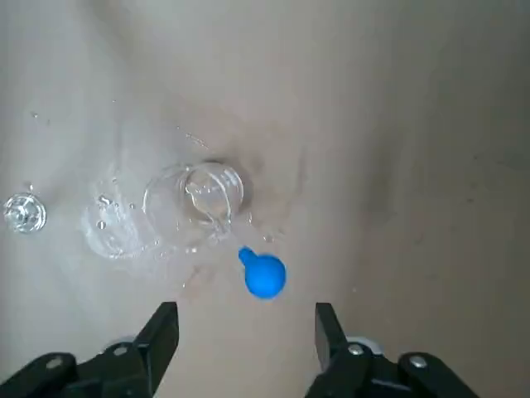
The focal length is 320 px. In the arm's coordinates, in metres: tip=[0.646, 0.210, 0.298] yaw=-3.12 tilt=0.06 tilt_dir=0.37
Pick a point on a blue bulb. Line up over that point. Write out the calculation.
Blue bulb: at (266, 273)
Spot straight below the gripper: (272, 211)
Error right in the image ≈ 0.003 m
Error up in the image ≈ -0.014 m
Image right, in the arm's axes = (cos(yaw), sin(yaw)) = (cos(-3.12), sin(-3.12)) = (-1.000, -0.022)
Image up, in the arm's axes = (-sin(yaw), cos(yaw)) = (0.022, -1.000)
Move = error right × image right + error up × image up = 0.003 × (-1.000, -0.022) + (-0.014) × (0.022, -1.000) = (-0.003, 0.014) m
Goal = tip + move = (0.646, 0.210) + (-0.003, 0.014) = (0.643, 0.224) m
Distance to move = √((-0.003)² + 0.014²) = 0.014 m
Lined up to begin with (within 0.02 m)? 0.014 < 0.02, so yes
